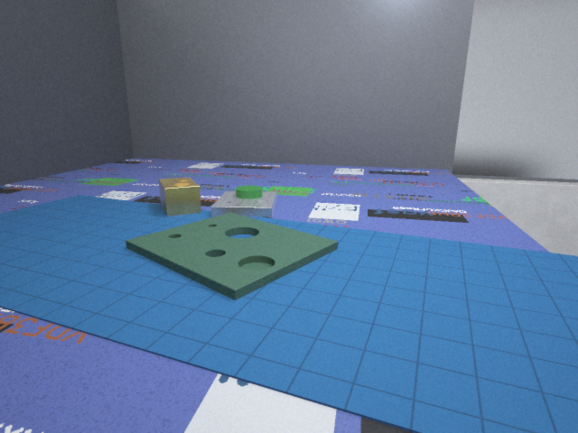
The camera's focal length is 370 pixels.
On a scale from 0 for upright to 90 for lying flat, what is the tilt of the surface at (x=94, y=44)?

approx. 0°

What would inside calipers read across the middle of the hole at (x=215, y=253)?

approx. 0.7 in

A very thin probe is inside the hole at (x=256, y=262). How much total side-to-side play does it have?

approx. 1.2 in

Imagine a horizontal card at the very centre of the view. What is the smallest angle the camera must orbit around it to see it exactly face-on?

approx. 74°

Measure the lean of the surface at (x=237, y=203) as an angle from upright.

approx. 88°

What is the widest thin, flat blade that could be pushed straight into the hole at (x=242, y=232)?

approx. 1.4 in

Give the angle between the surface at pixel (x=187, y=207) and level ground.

approx. 90°

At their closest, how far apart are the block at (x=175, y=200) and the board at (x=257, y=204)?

approx. 0.7 in

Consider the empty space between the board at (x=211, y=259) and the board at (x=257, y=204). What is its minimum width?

approx. 0.4 in

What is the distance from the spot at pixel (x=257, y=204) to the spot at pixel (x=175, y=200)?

approx. 4.2 in

